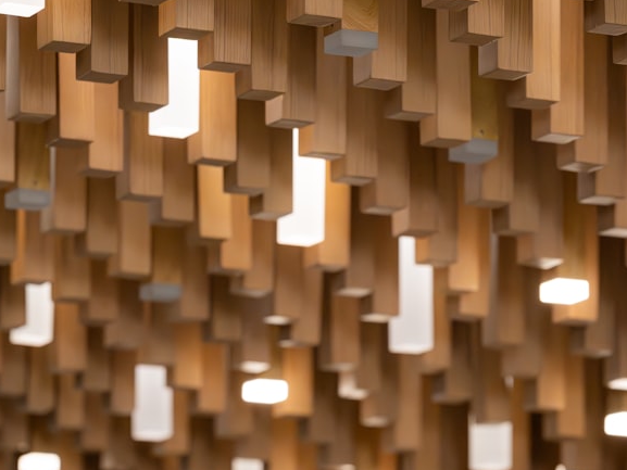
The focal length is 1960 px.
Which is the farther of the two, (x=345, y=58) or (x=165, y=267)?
(x=165, y=267)

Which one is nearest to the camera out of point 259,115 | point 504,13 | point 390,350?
point 504,13

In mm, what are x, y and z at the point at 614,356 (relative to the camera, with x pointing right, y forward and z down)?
(743, 4856, 300)

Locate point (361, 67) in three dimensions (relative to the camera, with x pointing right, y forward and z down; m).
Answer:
(0.08, 3.47, -0.30)

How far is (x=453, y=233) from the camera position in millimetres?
4330

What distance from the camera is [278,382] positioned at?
17.3 feet

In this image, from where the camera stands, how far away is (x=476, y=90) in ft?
12.6

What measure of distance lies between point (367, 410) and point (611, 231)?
4.37 feet

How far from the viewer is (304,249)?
472cm

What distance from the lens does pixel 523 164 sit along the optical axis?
4188 mm

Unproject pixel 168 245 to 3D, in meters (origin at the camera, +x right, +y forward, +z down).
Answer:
(-0.34, 4.66, 0.03)

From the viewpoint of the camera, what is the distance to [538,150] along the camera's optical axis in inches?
167

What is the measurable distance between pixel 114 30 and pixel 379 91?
731 mm

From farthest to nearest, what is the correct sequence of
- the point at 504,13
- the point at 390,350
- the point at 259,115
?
1. the point at 390,350
2. the point at 259,115
3. the point at 504,13

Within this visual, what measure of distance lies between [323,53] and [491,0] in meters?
0.56

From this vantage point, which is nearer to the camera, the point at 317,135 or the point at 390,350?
the point at 317,135

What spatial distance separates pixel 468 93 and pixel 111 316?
1.52 m

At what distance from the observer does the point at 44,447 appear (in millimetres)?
5977

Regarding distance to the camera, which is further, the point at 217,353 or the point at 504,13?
the point at 217,353

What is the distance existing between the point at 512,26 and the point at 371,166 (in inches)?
26.2

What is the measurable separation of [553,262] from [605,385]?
0.82 meters

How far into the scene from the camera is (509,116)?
4079mm

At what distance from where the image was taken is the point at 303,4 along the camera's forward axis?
3214 millimetres
